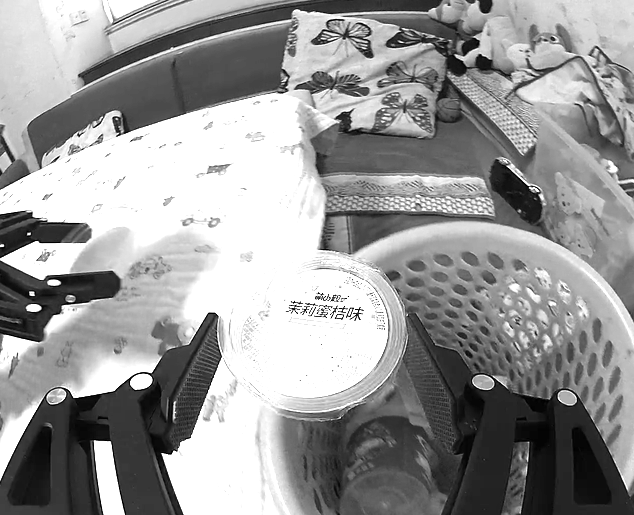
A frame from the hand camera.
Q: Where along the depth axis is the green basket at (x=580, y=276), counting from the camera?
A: Around 18.2 centimeters.
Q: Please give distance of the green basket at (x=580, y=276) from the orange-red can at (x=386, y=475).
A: Around 20.1 centimeters.
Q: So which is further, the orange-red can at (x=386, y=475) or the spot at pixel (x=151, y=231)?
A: The spot at pixel (x=151, y=231).
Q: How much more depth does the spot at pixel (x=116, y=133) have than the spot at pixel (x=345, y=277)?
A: Around 97.6 centimeters.
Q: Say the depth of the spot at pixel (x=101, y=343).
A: Around 20.6 centimeters.
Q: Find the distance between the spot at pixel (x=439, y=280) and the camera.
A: Around 25.4 centimeters.
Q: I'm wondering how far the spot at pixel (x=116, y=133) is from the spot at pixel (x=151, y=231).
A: Around 120.0 centimeters.
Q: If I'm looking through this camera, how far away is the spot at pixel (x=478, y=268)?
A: Around 23.9 centimeters.
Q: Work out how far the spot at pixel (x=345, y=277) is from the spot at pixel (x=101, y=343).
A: Around 21.2 centimeters.
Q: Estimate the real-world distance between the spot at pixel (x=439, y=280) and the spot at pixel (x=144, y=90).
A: Around 137.6 centimeters.
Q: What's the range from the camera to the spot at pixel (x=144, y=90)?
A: Around 106.1 centimeters.
